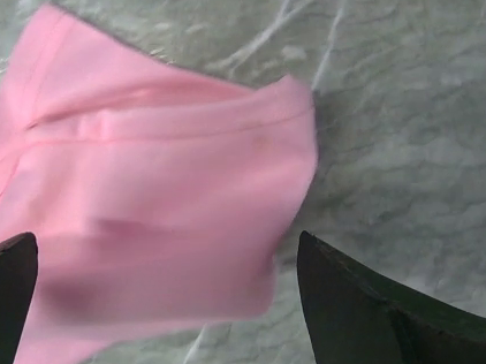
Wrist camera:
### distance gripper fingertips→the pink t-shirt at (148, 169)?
3.2cm

